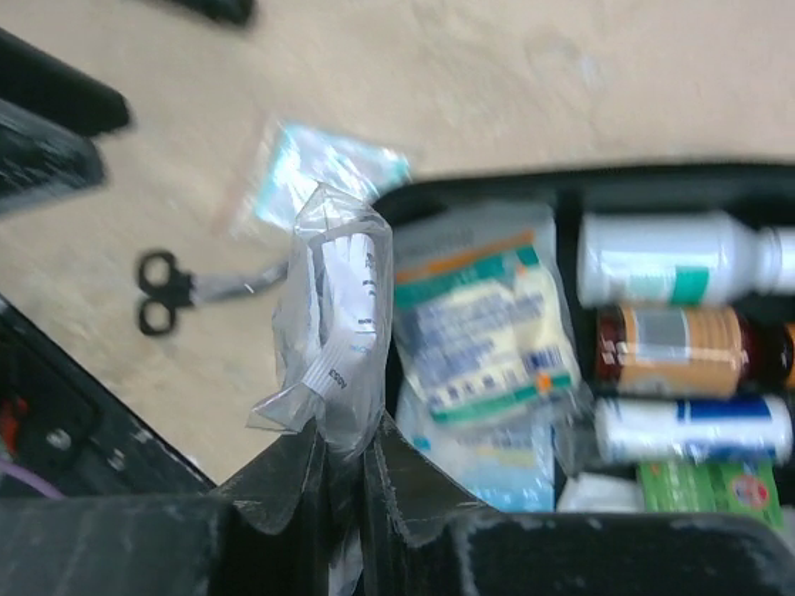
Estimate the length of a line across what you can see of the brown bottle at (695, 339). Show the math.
Physical size ≈ 4.1 cm
Edges: (695, 395), (696, 309)
Size in pixels = √((696 - 695)² + (395 - 309)²) = 86 px
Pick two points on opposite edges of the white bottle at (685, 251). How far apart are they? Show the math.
Physical size ≈ 4.2 cm
Edges: (685, 215), (686, 305)
Size in pixels = √((686 - 685)² + (305 - 215)²) = 90 px
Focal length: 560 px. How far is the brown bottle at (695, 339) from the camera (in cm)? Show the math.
Depth = focal length × physical size / size in pixels = 560 × 4.1 / 86 = 26.7 cm
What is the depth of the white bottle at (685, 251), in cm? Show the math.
Depth = focal length × physical size / size in pixels = 560 × 4.2 / 90 = 26.1 cm
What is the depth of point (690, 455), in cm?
26.3
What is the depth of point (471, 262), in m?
0.29
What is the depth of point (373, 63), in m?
0.36
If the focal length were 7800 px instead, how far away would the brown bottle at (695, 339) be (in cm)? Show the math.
Depth = focal length × physical size / size in pixels = 7800 × 4.1 / 86 = 371.9 cm
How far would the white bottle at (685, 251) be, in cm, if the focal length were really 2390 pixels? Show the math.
Depth = focal length × physical size / size in pixels = 2390 × 4.2 / 90 = 111.5 cm
